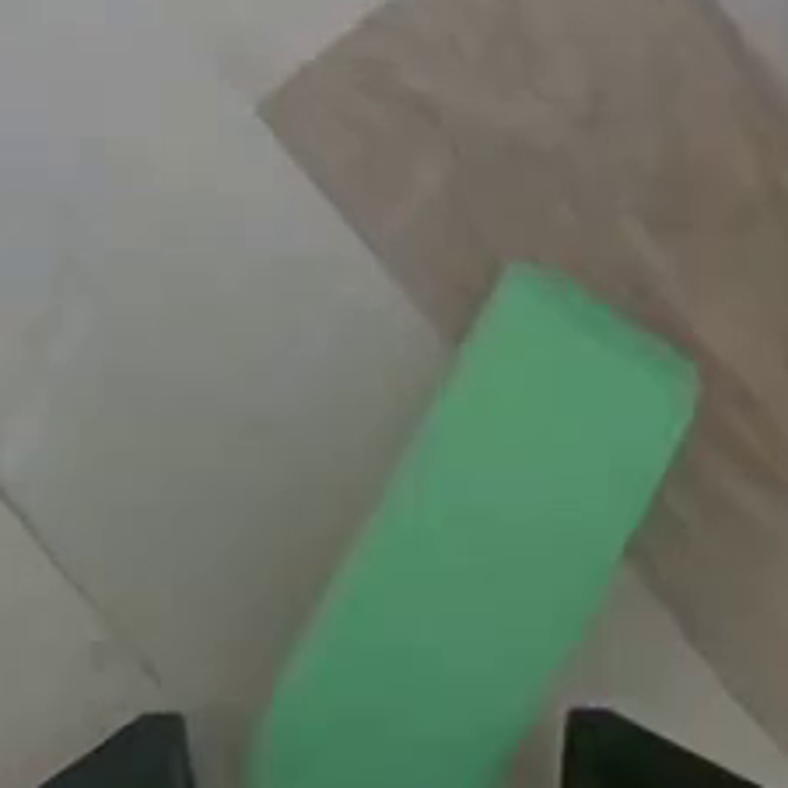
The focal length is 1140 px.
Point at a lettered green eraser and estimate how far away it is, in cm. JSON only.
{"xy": [464, 597], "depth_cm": 9.8}
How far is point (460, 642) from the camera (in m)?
0.10
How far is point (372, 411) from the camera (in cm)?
10.7
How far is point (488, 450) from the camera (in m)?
0.10
